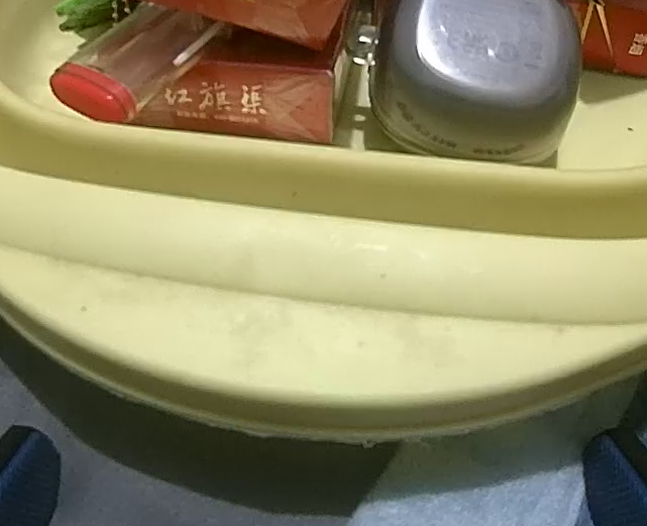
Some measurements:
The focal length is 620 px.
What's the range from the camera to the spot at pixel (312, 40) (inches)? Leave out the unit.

5.1

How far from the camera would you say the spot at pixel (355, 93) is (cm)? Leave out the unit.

15.2

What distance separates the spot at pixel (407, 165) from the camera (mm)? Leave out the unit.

105

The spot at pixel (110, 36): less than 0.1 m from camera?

no

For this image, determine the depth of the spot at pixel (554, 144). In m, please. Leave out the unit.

0.129

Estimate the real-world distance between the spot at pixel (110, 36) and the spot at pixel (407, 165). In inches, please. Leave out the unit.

3.0

